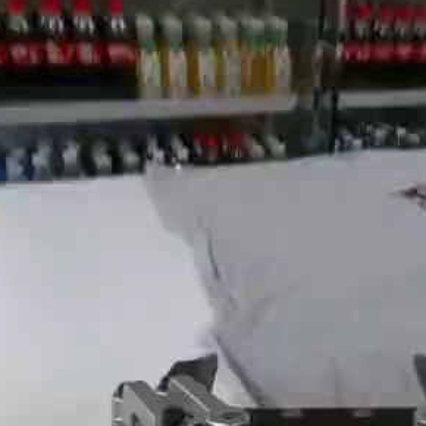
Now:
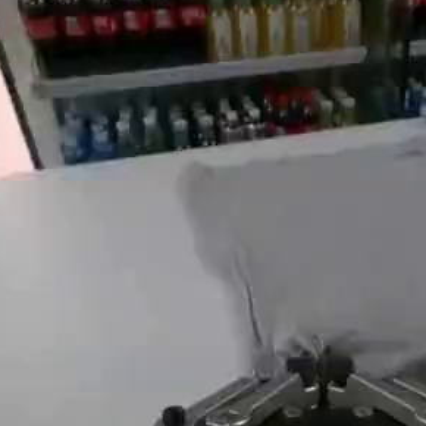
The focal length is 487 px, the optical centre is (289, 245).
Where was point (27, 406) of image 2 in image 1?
out of view
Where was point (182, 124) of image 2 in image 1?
[106, 161]
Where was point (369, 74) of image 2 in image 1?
[299, 123]
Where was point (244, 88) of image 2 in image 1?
[173, 129]
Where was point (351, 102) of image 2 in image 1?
[281, 148]
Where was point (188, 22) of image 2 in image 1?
[115, 60]
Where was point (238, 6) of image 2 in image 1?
[168, 48]
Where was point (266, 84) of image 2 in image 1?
[196, 127]
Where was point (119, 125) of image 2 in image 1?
[37, 159]
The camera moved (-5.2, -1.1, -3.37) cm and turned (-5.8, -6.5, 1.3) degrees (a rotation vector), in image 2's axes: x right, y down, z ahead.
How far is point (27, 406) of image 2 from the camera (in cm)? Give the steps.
In image 1: out of view, so can't triangulate
Depth by eye ~ 30.3 cm
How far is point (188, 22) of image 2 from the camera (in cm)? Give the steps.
In image 1: (115, 60)
Lens distortion: small
Without the rotation = (115, 60) rotated by (5.8, 6.5, -1.3) degrees = (164, 12)
Parallax in x = 164 - 188 = -24 px
Pixels from centre = 164 - 289 = -125 px
Depth = (focal length * move right - pixels from centre * move ahead) / parallax = (487 * (-5.2) - (-125) * (-3.37)) / (-24) = (-2532.4 - 421.25) / (-24) = -2953.65 / (-24) = 123.1 cm
